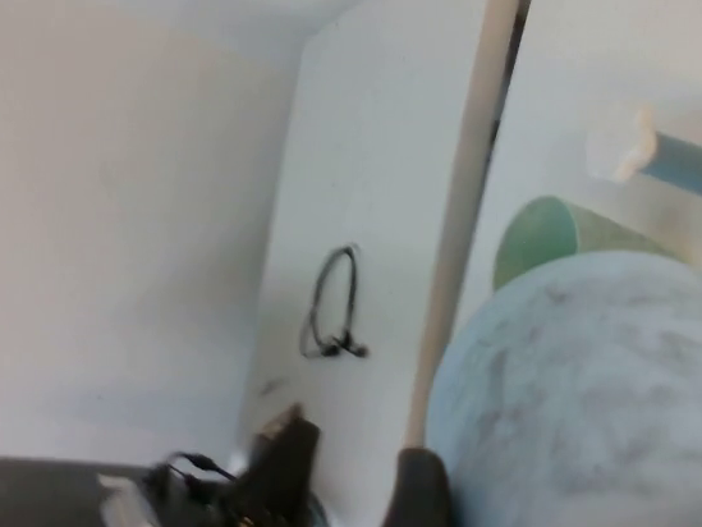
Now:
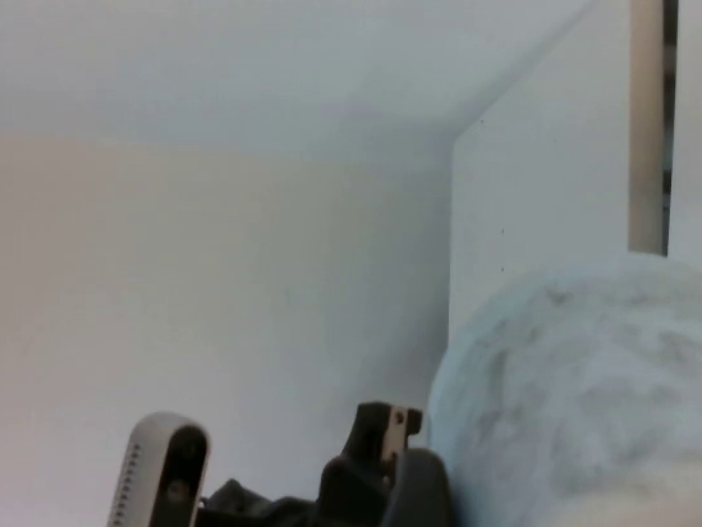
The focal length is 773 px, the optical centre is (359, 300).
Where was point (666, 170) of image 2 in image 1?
[496, 120]
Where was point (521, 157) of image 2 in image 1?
[367, 74]
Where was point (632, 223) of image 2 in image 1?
[455, 160]
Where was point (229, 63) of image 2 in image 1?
out of view
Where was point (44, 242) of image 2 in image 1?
out of view
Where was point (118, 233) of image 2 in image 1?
out of view
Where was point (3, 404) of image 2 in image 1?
out of view
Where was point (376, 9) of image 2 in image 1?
out of view
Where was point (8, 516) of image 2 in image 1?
out of view
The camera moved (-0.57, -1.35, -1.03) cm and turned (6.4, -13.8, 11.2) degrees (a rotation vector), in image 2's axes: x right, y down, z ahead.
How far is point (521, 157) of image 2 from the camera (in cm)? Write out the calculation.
In image 1: (367, 74)
Lens distortion: small
With the camera's turn undone = (367, 74) rotated by (-6.4, 13.8, -11.2) degrees = (517, 145)
Shift in y = 145 - 157 = -12 px
Pixels from centre = 145 - 300 = -155 px
Depth = (focal length × move down - pixels from centre × move ahead) / shift = (773 × (-1.35) - (-155) × (-1.03)) / (-12) = (-1043.55 - 159.65) / (-12) = -1203.2 / (-12) = 100.3 cm
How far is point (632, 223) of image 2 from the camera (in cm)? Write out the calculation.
In image 1: (455, 160)
Lens distortion: small
With the camera's turn undone = (455, 160) rotated by (-6.4, 13.8, -11.2) degrees = (627, 207)
Shift in y = 207 - 223 = -16 px
Pixels from centre = 207 - 300 = -93 px
Depth = (focal length × move down - pixels from centre × move ahead) / shift = (773 × (-1.35) - (-93) × (-1.03)) / (-16) = (-1043.55 - 95.79) / (-16) = -1139.34 / (-16) = 71.2 cm
